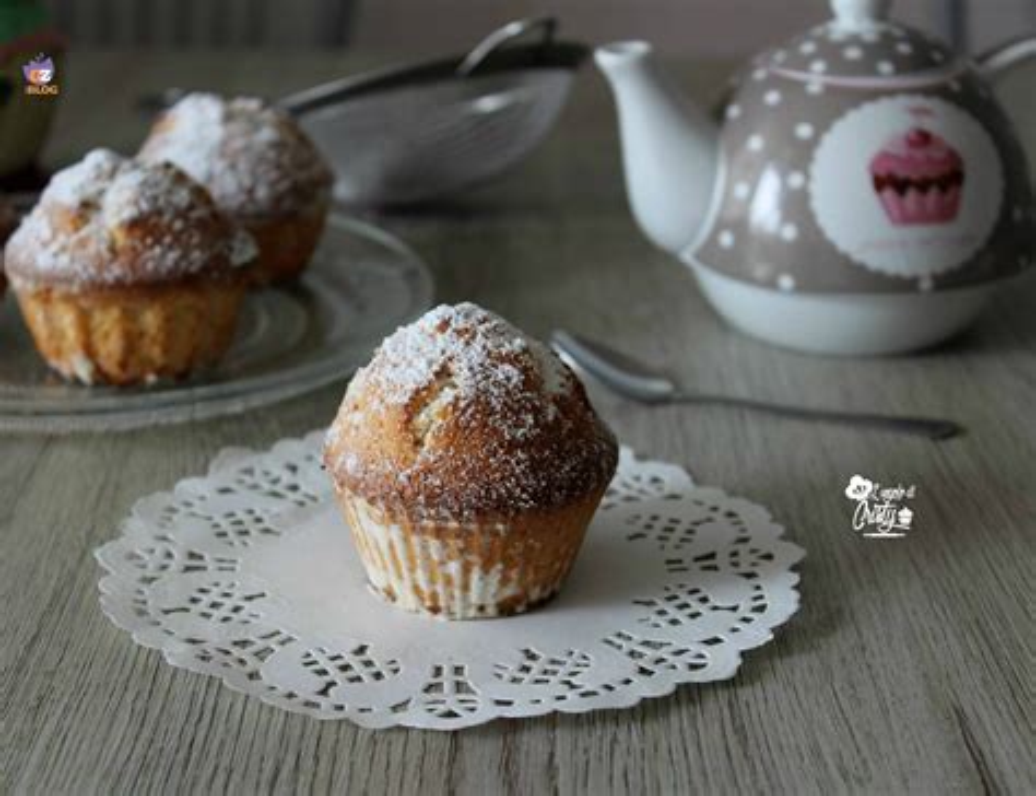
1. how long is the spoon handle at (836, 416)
~8.3 centimeters.
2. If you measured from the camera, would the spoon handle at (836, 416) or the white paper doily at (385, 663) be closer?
The white paper doily.
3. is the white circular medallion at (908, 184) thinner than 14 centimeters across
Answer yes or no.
Yes.
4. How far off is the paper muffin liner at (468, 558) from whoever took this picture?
~60.1 centimeters.
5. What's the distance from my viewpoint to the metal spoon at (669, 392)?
~74.3 centimeters.
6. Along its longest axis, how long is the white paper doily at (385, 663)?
~16.4 centimeters.
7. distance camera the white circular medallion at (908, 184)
~73.8 centimeters.
